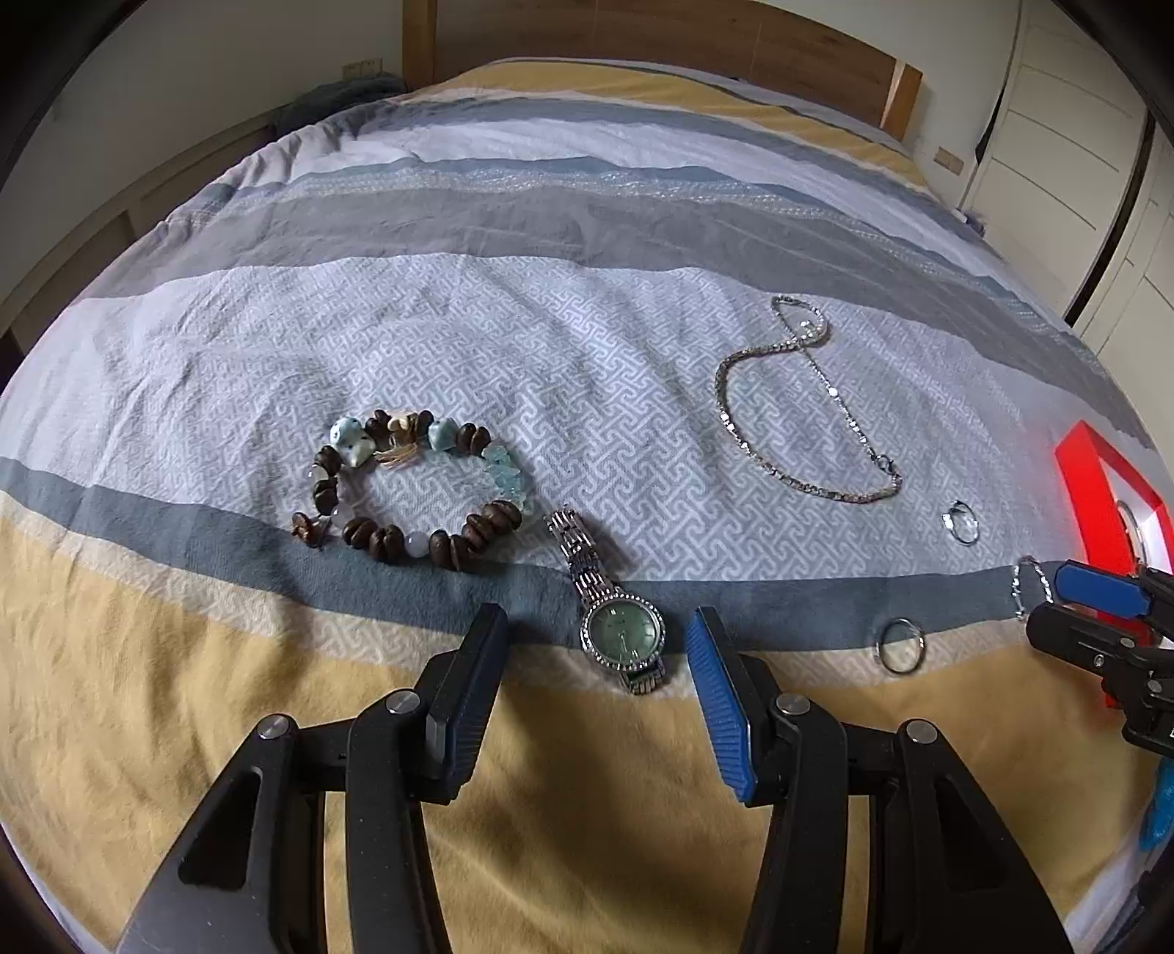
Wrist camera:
Operator: What does the green dial measure across?
Robot: 1.8 cm.
Operator: Compute the norm of the vector from the striped bedspread at (536, 249) to the green dial at (625, 634).
Robot: 22.0 cm.
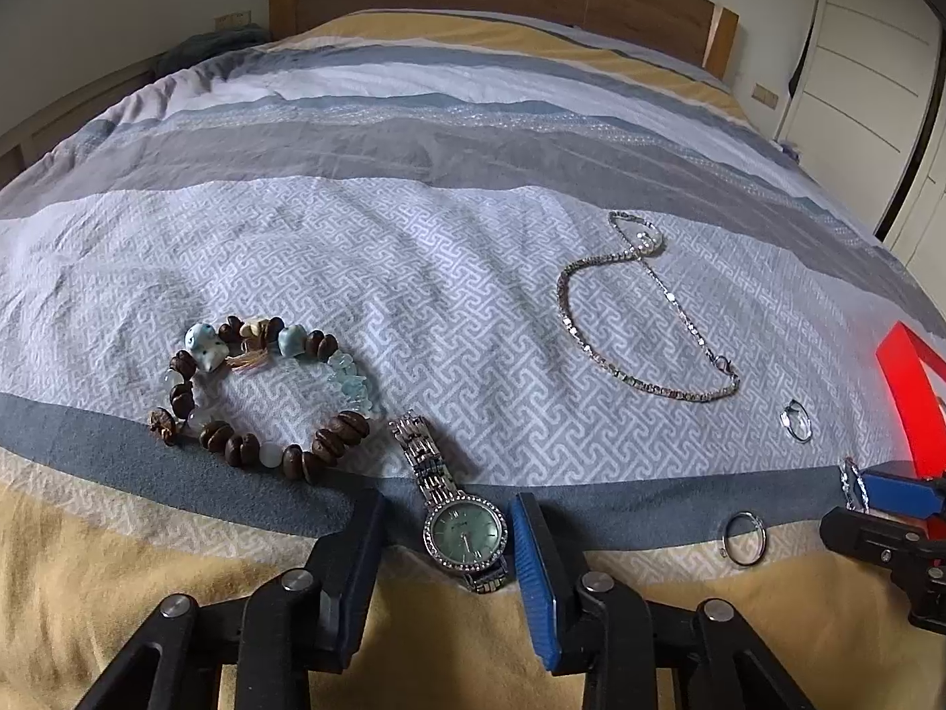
Operator: Compute the norm of the vector from the striped bedspread at (395, 183) to the green dial at (465, 531).
Robot: 19.9 cm.
